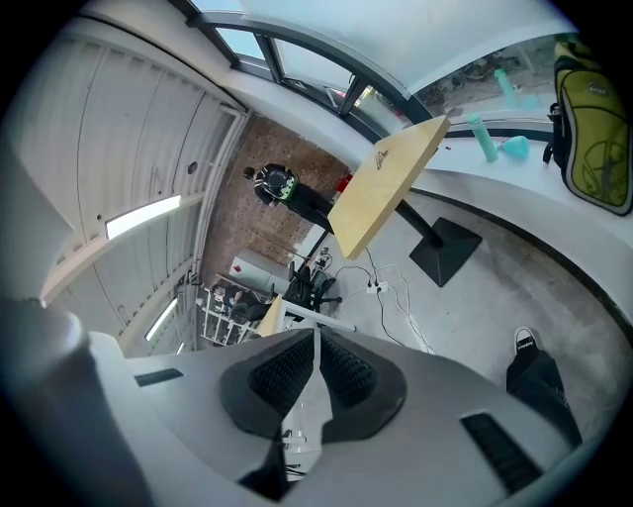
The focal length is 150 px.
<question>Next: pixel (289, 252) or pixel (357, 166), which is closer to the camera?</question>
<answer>pixel (357, 166)</answer>
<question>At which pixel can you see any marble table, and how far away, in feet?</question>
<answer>no marble table in this image</answer>
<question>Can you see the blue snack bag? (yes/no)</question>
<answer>no</answer>
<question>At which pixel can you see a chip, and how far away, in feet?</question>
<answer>not in view</answer>
